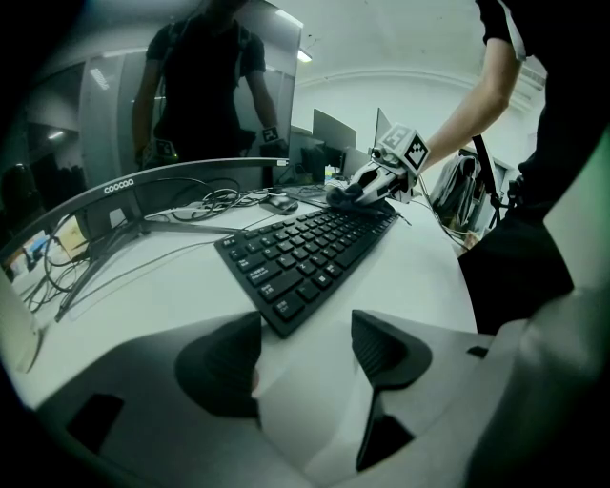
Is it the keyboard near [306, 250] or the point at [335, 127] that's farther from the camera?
the point at [335, 127]
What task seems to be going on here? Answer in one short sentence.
Someone seems to be handling a black keyboard on a desk with hand-held grippers.
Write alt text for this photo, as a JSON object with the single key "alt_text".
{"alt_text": "Wide-angle gripper view of a black keyboard on a white office desk, with a monitor on the left and a second gripper at the keyboard's far end."}
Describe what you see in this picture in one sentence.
A fisheye view past two black gripper fingers shows a white desk with a black keyboard, a monitor and tangled cables, while a person in dark clothes stands beside it with another gripper at the keyboard's far end.
